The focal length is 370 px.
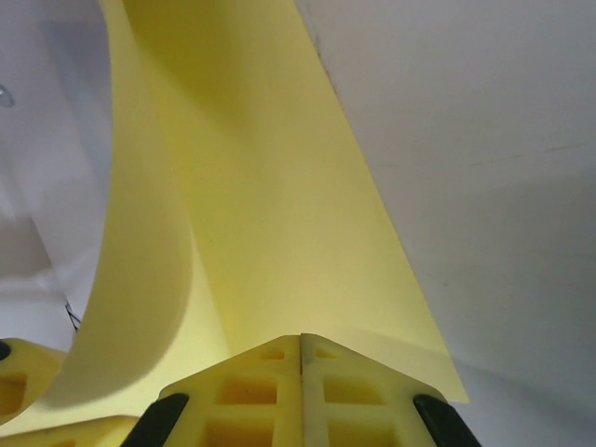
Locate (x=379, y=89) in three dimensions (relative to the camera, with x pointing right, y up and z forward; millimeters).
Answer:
(19, 30, 83)

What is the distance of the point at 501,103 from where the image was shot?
0.218ft

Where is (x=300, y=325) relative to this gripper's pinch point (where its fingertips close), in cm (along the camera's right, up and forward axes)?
(0.0, -0.3, 3.7)

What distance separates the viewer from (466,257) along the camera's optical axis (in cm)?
8.1

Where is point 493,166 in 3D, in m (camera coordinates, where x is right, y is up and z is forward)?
(0.039, 0.011, 0.071)

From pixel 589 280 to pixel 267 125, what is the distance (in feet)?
0.287

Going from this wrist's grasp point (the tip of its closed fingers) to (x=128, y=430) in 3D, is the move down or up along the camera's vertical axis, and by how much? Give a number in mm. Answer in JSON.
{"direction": "down", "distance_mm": 20}

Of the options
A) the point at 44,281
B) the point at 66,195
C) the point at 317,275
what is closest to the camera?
the point at 317,275

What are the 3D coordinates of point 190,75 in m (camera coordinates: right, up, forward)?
(-0.037, 0.052, 0.127)

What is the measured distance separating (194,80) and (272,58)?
0.039 metres

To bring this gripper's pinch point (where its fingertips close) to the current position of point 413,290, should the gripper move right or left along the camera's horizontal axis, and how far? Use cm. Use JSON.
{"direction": "right", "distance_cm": 2.9}

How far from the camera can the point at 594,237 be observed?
6.3cm

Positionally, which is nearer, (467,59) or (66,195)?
(467,59)

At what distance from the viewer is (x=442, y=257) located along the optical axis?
86 mm

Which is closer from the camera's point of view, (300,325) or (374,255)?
(374,255)

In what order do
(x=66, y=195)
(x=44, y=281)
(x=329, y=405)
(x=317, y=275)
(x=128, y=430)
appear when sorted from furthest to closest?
(x=44, y=281) → (x=66, y=195) → (x=317, y=275) → (x=128, y=430) → (x=329, y=405)

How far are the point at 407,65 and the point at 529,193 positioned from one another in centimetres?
3.5

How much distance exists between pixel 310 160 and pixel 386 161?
0.95 inches

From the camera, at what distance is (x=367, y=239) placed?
0.100 meters

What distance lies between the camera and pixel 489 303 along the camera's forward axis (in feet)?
0.266

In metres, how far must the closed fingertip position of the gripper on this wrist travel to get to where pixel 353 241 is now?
0.034

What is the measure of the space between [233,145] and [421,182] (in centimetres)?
7.0

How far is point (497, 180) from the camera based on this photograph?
0.234ft

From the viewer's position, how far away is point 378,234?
0.317 feet

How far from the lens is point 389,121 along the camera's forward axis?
84 mm

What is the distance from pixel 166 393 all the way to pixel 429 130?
0.073 metres

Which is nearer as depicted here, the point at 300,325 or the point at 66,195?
the point at 300,325
